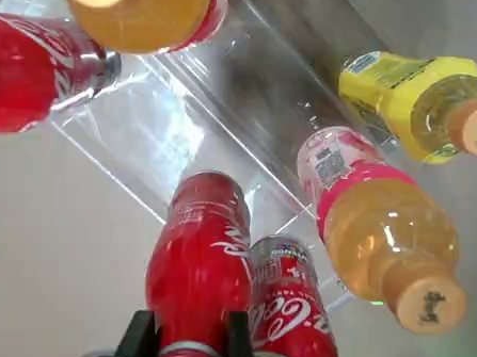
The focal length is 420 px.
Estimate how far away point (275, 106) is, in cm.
42.9
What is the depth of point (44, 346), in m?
0.57
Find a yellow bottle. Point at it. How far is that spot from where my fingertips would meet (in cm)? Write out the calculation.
Where the fingertips would meet: at (192, 331), depth ≈ 15.6 cm
Yellow bottle: at (436, 103), depth ≈ 24.3 cm
Forward = object depth - fingertip depth = 24.3 - 15.6 = 8.7 cm
Right of the fingertips ≈ 14.0 cm
Down from the fingertips ≈ -10.6 cm
Straight-line distance = √(forward² + right² + down²) = √(8.7² + 14.0² + (-10.6)²) = 19.6 cm
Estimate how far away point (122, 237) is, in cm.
49.9
